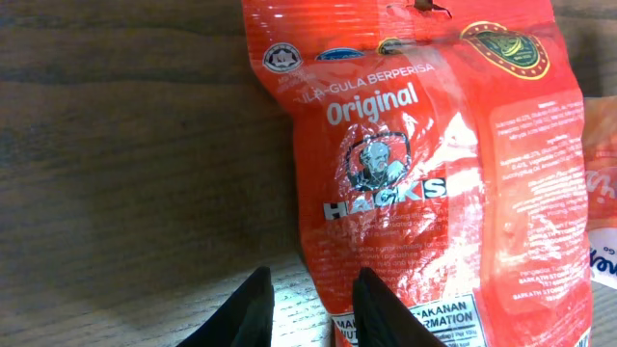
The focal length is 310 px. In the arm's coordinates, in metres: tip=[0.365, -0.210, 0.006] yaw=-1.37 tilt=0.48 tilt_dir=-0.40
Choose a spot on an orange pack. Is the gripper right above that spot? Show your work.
Orange pack: pixel (429, 95)
Where the gripper would land: (307, 284)
Offset right in the picture ≈ 0.029 m
Offset up in the picture ≈ 0.055 m
Picture right, in the arm's axes = (cos(yaw), sin(yaw)) = (cos(-1.37), sin(-1.37)) = (0.199, -0.980)
Picture up, in the arm's axes = (-sin(yaw), cos(yaw)) = (0.980, 0.199)
Move = offset right × picture right + offset up × picture up = 0.029 × (0.199, -0.980) + 0.055 × (0.980, 0.199) = (0.060, -0.017) m
New position = tip + move = (0.365, -0.210) + (0.060, -0.017) = (0.425, -0.227) m
Distance to move = √(0.060² + (-0.017)²) = 0.062 m
Lined up (within 0.02 m)? 0.062 ≥ 0.02, so no
